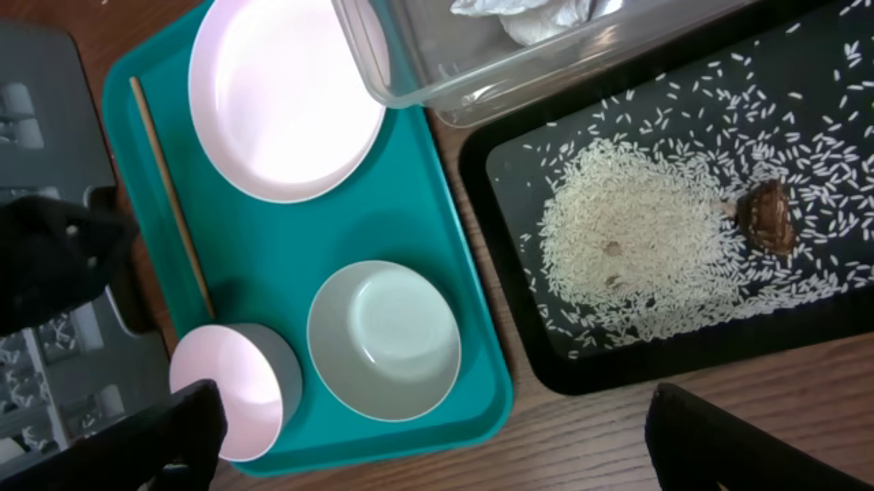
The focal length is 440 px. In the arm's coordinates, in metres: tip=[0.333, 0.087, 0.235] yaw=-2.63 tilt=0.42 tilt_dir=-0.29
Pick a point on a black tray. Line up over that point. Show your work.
Black tray: at (829, 319)
Going straight down, the gripper lands at: (531, 250)
Error right in the image: about 0.178 m
Error up in the image: about -0.031 m
Image right, in the arm's axes = (cos(yaw), sin(yaw)) = (cos(-2.63), sin(-2.63)) = (-0.872, -0.490)
Image up, in the arm's axes = (-sin(yaw), cos(yaw)) = (0.490, -0.872)
Move = error right * image right + error up * image up = 0.178 * (-0.872, -0.490) + (-0.031) * (0.490, -0.872) = (-0.170, -0.060) m
Target = tip + move = (0.333, 0.087) + (-0.170, -0.060) = (0.163, 0.027) m
Distance to move = sqrt((-0.170)^2 + (-0.060)^2) = 0.180 m
Lined up to begin with (within 0.02 m)? 0.180 >= 0.02, so no
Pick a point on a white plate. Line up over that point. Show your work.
White plate: at (287, 113)
Going straight down, the gripper lands at: (531, 250)
Error right in the image: about -0.202 m
Error up in the image: about 0.106 m
Image right, in the arm's axes = (cos(yaw), sin(yaw)) = (cos(-2.63), sin(-2.63)) = (-0.872, -0.490)
Image up, in the arm's axes = (-sin(yaw), cos(yaw)) = (0.490, -0.872)
Move = error right * image right + error up * image up = -0.202 * (-0.872, -0.490) + 0.106 * (0.490, -0.872) = (0.228, 0.007) m
Target = tip + move = (0.333, 0.087) + (0.228, 0.007) = (0.561, 0.094) m
Distance to move = sqrt(0.228^2 + 0.007^2) = 0.228 m
Lined up to begin with (within 0.02 m)? 0.228 >= 0.02, so no
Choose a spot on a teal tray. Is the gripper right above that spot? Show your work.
Teal tray: at (271, 247)
Going straight down, the gripper lands at: (531, 250)
Error right in the image: about -0.228 m
Error up in the image: about -0.010 m
Image right, in the arm's axes = (cos(yaw), sin(yaw)) = (cos(-2.63), sin(-2.63)) = (-0.872, -0.490)
Image up, in the arm's axes = (-sin(yaw), cos(yaw)) = (0.490, -0.872)
Move = error right * image right + error up * image up = -0.228 * (-0.872, -0.490) + (-0.010) * (0.490, -0.872) = (0.194, 0.120) m
Target = tip + move = (0.333, 0.087) + (0.194, 0.120) = (0.527, 0.207) m
Distance to move = sqrt(0.194^2 + 0.120^2) = 0.228 m
Lined up (within 0.02 m)? 0.228 >= 0.02, so no
